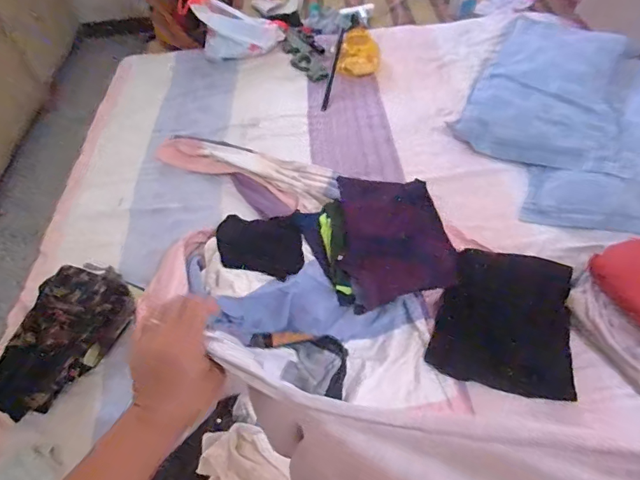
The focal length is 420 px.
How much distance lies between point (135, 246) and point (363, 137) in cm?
69.8

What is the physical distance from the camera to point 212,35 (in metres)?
1.610

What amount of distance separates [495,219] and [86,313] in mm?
1002

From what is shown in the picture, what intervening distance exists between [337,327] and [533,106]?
82.1 centimetres

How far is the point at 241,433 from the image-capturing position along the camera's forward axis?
0.770 m

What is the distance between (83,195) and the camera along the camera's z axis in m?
1.240

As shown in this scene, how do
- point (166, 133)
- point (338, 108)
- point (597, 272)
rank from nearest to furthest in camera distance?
point (597, 272) < point (166, 133) < point (338, 108)

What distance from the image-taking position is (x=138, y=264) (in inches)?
42.57

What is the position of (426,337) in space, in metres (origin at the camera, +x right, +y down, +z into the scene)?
(0.234, 0.213, 0.936)

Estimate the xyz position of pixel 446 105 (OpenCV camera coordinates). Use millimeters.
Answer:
(391, -415, 1322)

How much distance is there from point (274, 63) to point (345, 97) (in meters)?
0.323

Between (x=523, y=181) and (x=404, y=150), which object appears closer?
(x=523, y=181)

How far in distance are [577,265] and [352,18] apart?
1444 mm

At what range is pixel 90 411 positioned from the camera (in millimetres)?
885

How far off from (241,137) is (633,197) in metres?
1.023

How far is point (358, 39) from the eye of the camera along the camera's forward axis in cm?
149.8

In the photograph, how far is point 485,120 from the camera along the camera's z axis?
121.3cm

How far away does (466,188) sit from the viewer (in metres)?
1.167

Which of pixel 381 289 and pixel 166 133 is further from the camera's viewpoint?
pixel 166 133

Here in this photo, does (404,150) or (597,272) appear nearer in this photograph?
(597,272)

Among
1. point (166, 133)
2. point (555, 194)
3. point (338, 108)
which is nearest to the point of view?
point (555, 194)

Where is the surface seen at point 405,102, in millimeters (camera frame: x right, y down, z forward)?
(276, -448, 1383)

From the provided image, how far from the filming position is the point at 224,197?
1.163m
